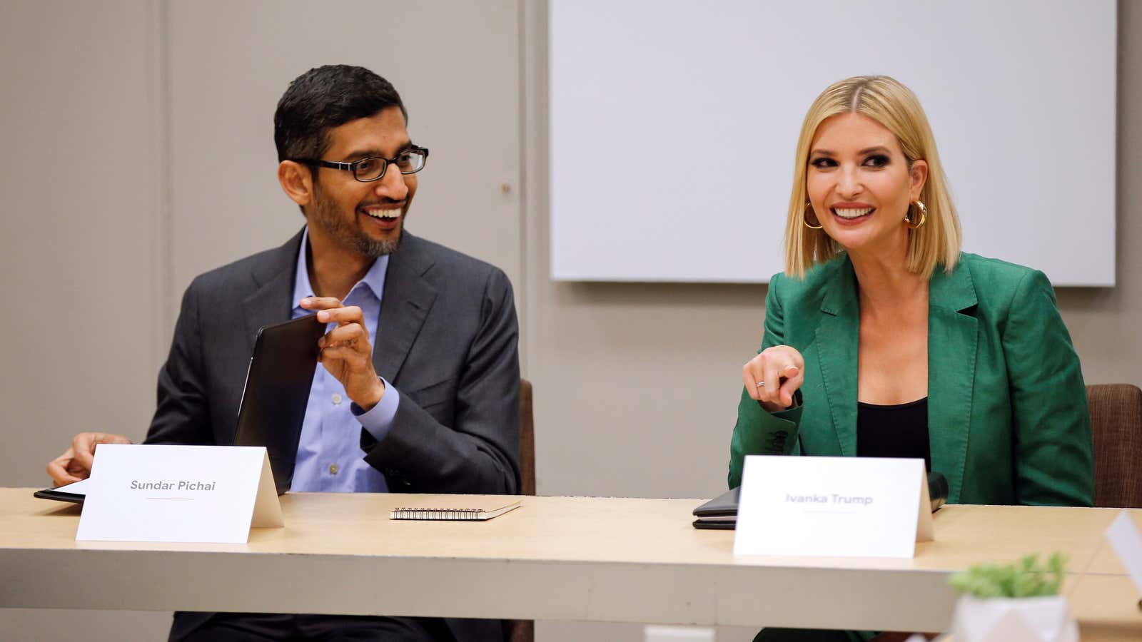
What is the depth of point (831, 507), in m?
3.852
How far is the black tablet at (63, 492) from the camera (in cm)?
417.9
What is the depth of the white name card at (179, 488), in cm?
398.5
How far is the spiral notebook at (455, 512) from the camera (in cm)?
413.7
